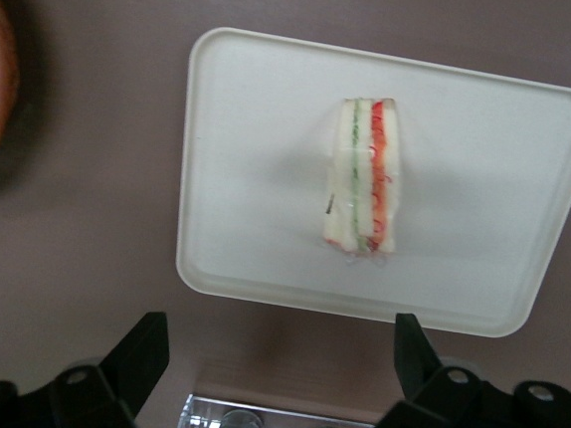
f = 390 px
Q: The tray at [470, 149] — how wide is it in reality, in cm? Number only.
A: 27.0
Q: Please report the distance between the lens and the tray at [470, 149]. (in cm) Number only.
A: 37.1
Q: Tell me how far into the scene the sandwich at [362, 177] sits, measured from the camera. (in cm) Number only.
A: 34.2
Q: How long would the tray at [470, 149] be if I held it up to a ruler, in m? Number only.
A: 0.387
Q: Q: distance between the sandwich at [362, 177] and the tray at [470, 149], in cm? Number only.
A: 11.5
